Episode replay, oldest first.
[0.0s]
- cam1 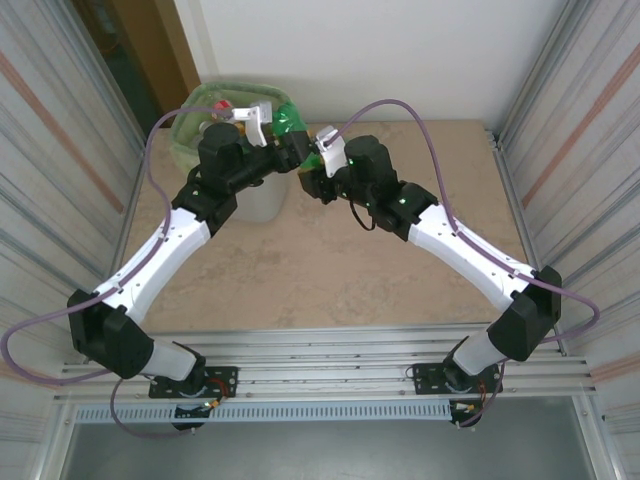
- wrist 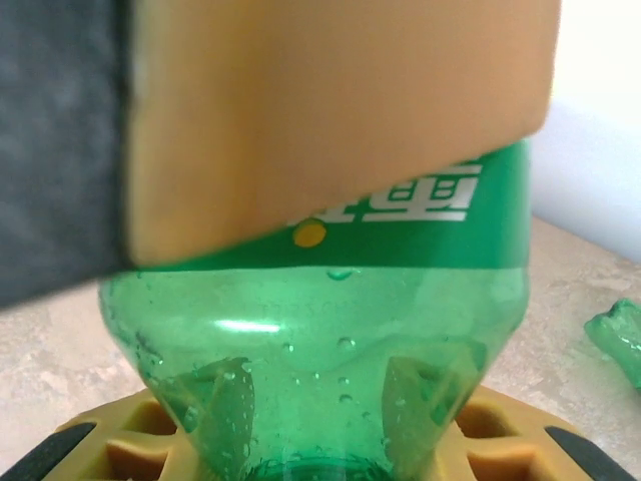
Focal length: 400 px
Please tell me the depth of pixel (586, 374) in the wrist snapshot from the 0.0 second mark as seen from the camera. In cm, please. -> 41.3 centimeters
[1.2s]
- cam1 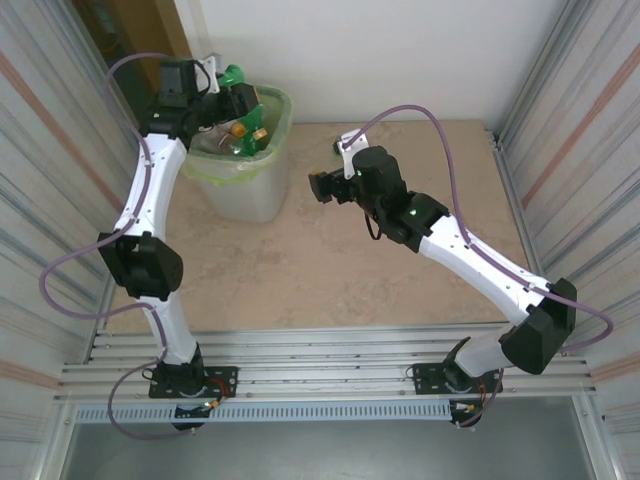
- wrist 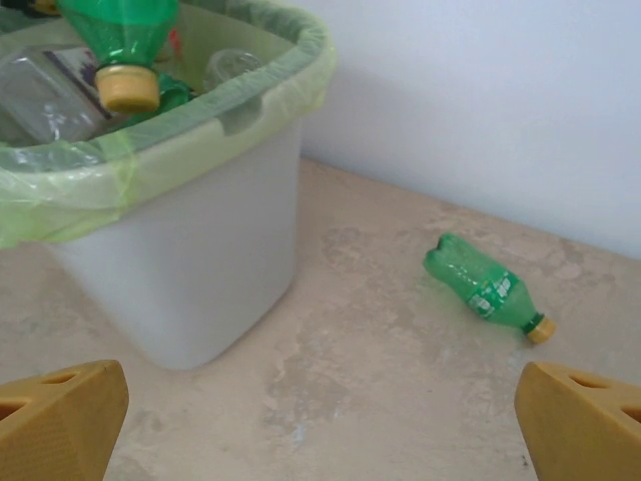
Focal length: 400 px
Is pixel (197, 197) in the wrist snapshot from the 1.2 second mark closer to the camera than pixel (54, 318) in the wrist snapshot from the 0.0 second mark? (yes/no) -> yes
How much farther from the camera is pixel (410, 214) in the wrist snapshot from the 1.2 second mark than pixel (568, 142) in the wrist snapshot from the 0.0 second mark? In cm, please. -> 9.1 centimeters
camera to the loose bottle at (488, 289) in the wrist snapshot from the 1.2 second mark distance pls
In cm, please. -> 44.2 centimeters
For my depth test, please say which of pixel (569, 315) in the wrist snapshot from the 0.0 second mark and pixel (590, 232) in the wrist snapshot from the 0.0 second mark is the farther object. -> pixel (590, 232) in the wrist snapshot from the 0.0 second mark
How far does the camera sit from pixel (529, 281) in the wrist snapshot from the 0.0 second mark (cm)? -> 49.7 centimeters
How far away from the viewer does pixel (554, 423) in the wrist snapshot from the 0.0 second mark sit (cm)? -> 6.3 centimeters
